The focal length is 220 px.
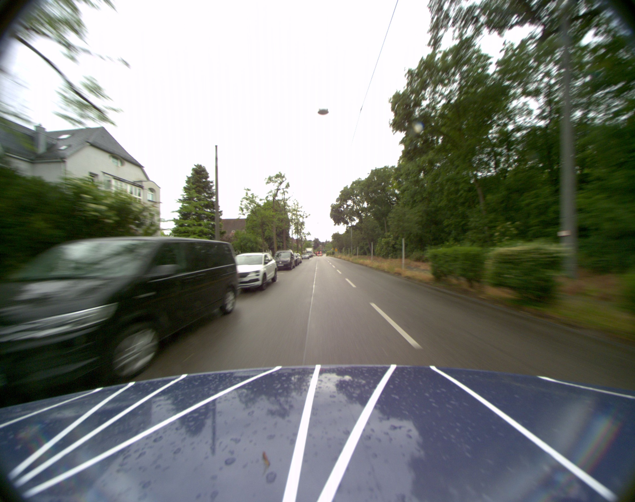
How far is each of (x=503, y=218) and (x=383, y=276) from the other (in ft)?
31.2

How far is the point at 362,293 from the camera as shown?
8714 mm

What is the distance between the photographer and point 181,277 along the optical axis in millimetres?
4039

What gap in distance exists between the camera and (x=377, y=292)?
350 inches

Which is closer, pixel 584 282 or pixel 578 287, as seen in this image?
pixel 578 287

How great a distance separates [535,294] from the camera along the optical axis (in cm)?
510

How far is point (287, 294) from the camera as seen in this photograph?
888 centimetres

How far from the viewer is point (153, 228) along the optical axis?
10.8 m

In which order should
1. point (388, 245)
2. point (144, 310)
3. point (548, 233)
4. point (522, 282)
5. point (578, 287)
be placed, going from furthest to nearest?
point (388, 245) → point (548, 233) → point (578, 287) → point (522, 282) → point (144, 310)

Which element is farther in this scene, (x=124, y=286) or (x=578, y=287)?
(x=578, y=287)

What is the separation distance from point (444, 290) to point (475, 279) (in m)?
1.94

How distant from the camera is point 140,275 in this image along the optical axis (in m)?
3.14

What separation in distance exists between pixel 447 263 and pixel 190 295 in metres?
8.64

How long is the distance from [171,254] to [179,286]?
0.58 metres

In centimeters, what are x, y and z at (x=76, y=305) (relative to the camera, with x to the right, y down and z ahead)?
(-278, 60, 256)

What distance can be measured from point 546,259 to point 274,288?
29.5 ft

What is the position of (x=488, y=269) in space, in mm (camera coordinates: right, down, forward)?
(4731, 450, 6230)

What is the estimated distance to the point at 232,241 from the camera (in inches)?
1385

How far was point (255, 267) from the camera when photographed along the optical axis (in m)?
9.61

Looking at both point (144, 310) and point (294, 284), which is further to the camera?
point (294, 284)

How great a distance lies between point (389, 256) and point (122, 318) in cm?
3431

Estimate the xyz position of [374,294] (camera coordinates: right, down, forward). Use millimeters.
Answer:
(2103, 1547, 8464)

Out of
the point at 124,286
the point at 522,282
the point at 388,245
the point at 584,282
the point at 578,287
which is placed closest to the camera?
the point at 124,286
